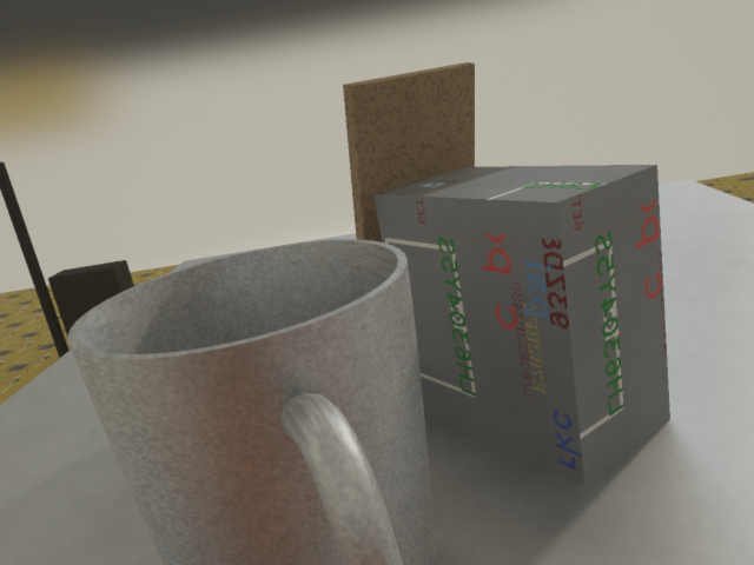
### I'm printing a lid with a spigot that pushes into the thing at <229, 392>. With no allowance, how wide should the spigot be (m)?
0.079 metres

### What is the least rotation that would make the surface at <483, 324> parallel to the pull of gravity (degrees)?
0°

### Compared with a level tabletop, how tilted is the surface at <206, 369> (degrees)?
88°

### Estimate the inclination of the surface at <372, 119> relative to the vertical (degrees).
10°

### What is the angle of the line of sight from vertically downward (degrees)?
73°

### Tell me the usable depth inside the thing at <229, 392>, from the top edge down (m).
0.090 metres

